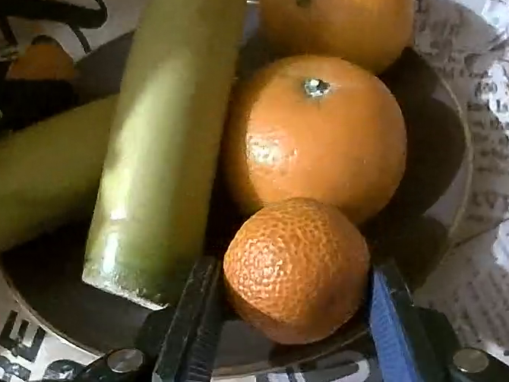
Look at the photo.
1. I'm wondering whether the small mandarin is less wide than 8 cm. Answer in JSON.
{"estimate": true}
2. Camera distance of the small mandarin? Answer in cm. Answer in JSON.
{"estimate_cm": 10.3}
